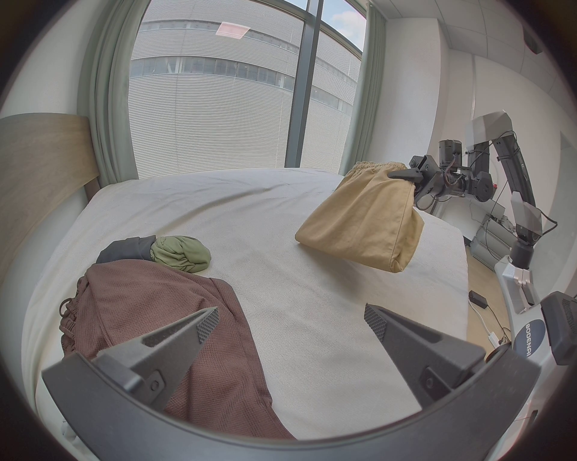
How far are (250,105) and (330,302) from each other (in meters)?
1.46

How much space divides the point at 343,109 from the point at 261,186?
5.016ft

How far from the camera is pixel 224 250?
0.34 meters

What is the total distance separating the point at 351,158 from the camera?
1.72m

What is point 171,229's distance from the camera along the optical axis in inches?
14.63

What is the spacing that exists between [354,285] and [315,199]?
1.595ft

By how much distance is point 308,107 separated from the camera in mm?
1247

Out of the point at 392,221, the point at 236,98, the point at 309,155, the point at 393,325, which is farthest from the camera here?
the point at 309,155

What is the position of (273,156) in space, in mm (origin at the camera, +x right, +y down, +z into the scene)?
(-146, -724, 1423)

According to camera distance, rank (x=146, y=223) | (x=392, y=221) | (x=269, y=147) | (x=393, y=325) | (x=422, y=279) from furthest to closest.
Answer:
(x=269, y=147)
(x=146, y=223)
(x=422, y=279)
(x=392, y=221)
(x=393, y=325)

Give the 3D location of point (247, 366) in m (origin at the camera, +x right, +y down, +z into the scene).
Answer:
(-0.052, 0.172, 0.154)

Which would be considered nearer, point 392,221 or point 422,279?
point 392,221

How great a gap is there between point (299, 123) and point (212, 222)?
1.34 meters

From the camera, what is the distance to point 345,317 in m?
0.24

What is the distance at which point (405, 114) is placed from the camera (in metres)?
1.30

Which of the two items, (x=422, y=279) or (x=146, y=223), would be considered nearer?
(x=422, y=279)

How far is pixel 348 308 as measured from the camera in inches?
10.18

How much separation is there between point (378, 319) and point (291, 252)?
0.30 metres

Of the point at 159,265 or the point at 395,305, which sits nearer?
the point at 159,265

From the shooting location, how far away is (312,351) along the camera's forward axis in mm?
188

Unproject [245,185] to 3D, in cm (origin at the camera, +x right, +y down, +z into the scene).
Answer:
(-22.1, -22.8, 75.7)

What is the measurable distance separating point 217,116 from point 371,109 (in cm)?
175.4

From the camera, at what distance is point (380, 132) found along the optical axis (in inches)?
63.27
